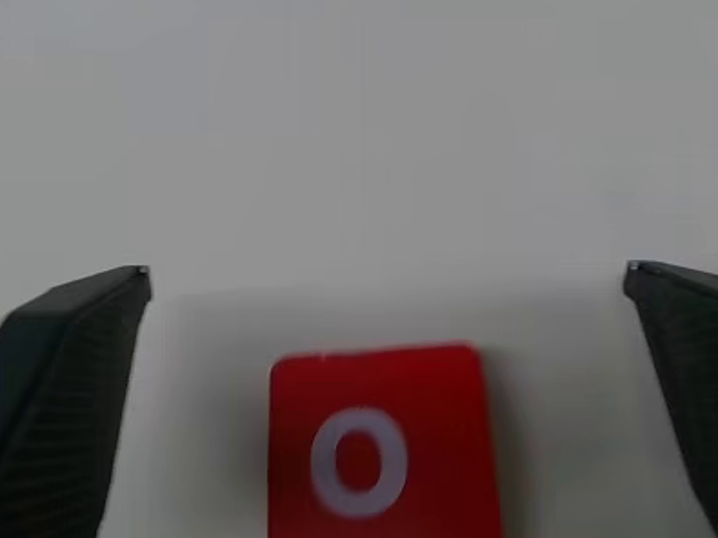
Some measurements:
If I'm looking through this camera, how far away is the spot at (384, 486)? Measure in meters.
Roughly 0.093 meters from the viewpoint.

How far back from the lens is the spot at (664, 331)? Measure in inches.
Around 3.6 inches.

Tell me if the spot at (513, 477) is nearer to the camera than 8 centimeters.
no

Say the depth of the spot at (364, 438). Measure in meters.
Roughly 0.095 meters.

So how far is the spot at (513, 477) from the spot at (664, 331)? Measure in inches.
Approximately 1.1 inches.

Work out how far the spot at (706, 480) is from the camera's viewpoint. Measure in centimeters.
8.5 centimeters or so.

